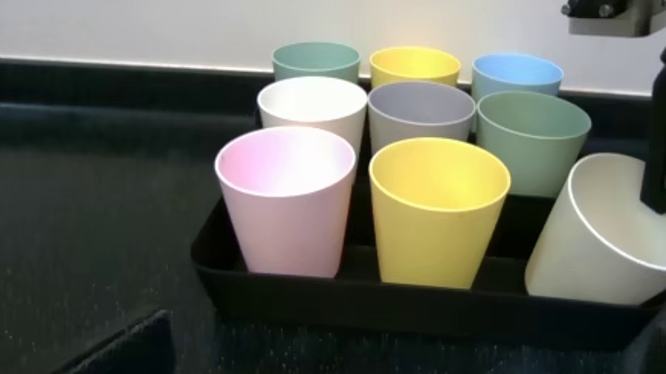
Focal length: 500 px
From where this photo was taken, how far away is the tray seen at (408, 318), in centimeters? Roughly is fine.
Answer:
27
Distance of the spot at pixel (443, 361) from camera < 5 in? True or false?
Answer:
False.
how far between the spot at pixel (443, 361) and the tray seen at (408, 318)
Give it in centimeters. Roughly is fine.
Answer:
3
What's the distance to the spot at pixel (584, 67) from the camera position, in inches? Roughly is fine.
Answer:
17
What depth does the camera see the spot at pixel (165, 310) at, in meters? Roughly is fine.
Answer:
0.30
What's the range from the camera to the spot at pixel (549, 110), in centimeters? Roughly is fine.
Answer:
35
